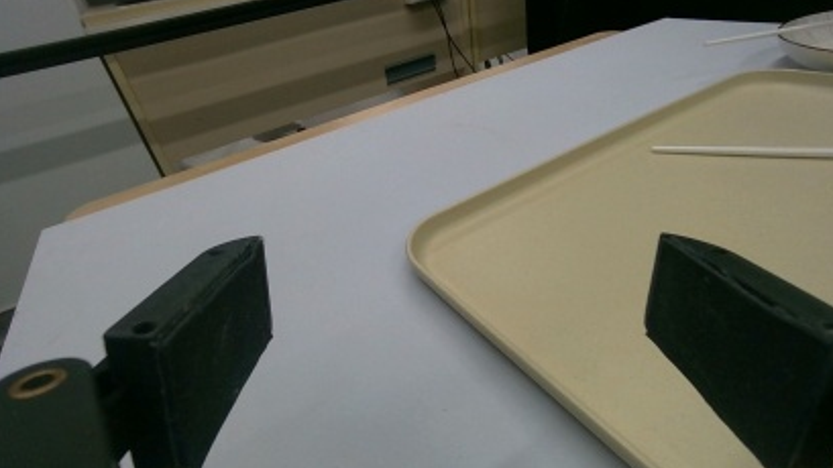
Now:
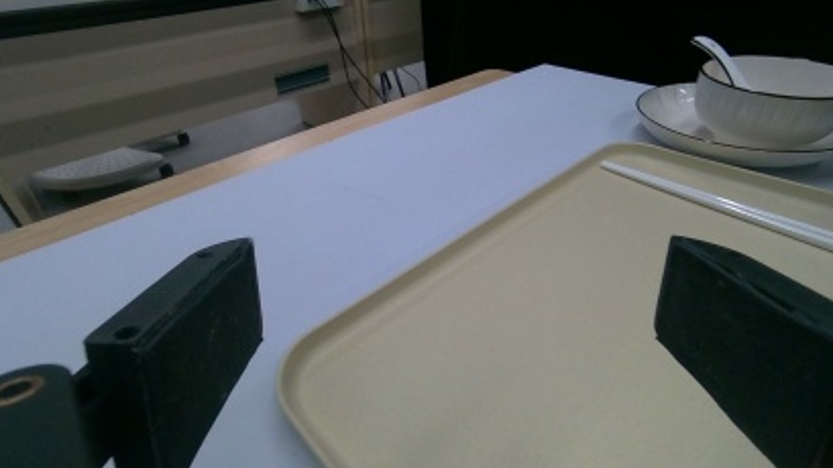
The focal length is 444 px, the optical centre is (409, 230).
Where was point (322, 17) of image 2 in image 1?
[431, 7]
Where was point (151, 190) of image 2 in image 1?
[288, 139]
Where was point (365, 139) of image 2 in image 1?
[476, 89]
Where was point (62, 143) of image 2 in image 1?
[208, 132]
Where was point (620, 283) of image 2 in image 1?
[748, 186]
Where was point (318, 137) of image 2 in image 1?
[431, 94]
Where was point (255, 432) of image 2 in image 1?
[385, 287]
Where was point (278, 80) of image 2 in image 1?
[388, 70]
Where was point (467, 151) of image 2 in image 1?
[579, 92]
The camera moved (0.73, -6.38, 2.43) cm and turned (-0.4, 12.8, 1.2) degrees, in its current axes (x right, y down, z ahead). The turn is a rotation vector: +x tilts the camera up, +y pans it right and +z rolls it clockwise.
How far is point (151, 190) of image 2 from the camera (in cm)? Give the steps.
In image 1: (288, 139)
Lens distortion: small
Corrected for the turn = (288, 139) rotated by (0.4, -12.8, -1.2) degrees = (170, 131)
Parallax in y = 131 - 190 = -59 px
Pixels from centre = 131 - 230 = -99 px
Depth = (focal length × move down - pixels from centre × move ahead) / parallax = (444 × (-6.38) - (-99) × 2.43) / (-59) = (-2832.72 - (-240.57)) / (-59) = -2592.15 / (-59) = 43.9 cm
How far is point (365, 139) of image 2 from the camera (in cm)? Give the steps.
In image 1: (476, 89)
Lens distortion: small
Corrected for the turn = (476, 89) rotated by (0.4, -12.8, -1.2) degrees = (373, 86)
Parallax in y = 86 - 139 = -53 px
Pixels from centre = 86 - 230 = -144 px
Depth = (focal length × move down - pixels from centre × move ahead) / parallax = (444 × (-6.38) - (-144) × 2.43) / (-53) = (-2832.72 - (-349.92)) / (-53) = -2482.8 / (-53) = 46.8 cm
